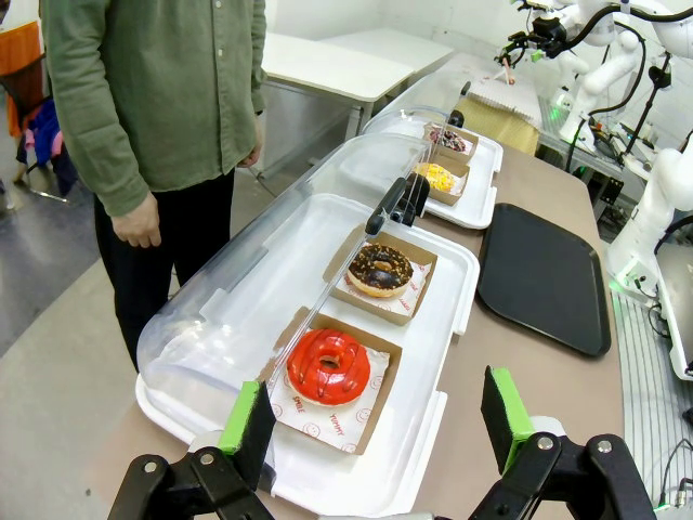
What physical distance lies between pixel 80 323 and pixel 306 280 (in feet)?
4.081

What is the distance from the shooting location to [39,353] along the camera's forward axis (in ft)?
3.737

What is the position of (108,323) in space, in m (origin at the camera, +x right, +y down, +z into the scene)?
(-0.915, 0.221, 1.312)

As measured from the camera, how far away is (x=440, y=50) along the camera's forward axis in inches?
86.07

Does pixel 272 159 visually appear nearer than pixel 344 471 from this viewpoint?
No

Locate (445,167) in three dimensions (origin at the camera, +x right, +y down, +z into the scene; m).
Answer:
(0.224, -0.223, 0.852)

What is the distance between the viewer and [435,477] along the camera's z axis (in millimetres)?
372

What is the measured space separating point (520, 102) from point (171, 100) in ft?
5.642

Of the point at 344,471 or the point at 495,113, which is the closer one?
the point at 344,471

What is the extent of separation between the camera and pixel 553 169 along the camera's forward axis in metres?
1.015

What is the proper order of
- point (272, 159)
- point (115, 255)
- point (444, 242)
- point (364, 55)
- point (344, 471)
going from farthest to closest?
point (272, 159)
point (364, 55)
point (115, 255)
point (444, 242)
point (344, 471)

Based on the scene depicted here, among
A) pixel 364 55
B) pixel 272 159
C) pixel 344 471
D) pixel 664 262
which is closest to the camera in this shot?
pixel 344 471

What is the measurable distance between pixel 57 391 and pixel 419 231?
131.1cm

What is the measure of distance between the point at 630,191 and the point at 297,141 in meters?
2.657

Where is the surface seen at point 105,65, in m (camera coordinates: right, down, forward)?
(-0.377, -0.313, 0.476)

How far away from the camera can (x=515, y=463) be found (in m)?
0.083

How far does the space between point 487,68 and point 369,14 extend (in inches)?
37.17

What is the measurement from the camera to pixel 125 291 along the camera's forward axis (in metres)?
0.870

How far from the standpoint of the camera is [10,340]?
1.129 m

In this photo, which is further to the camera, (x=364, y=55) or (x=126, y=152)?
(x=364, y=55)

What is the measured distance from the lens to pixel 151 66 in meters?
0.504

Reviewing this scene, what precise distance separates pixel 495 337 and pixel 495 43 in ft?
8.798

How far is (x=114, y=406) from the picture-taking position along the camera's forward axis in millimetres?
1091
